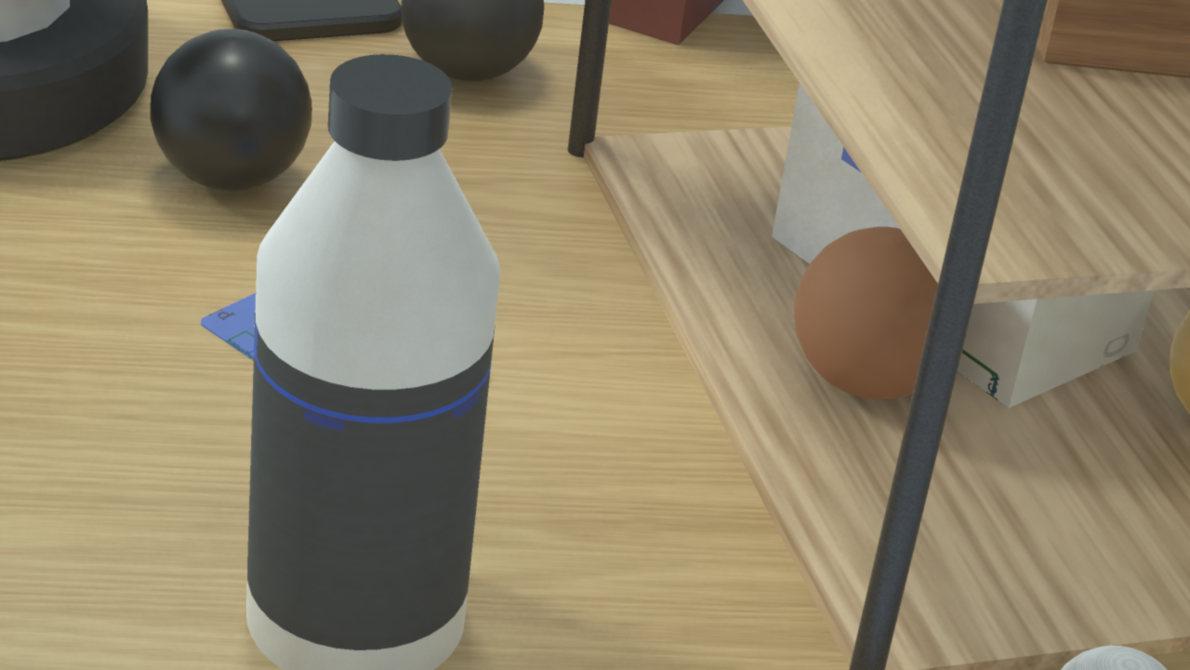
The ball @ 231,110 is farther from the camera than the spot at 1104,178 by 17.0cm.
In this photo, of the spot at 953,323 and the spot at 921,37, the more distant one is the spot at 921,37.
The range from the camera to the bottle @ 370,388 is 59.2cm.
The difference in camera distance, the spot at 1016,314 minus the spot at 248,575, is 11.0cm.
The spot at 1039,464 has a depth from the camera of 76.1cm.
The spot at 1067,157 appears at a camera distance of 65.3cm.
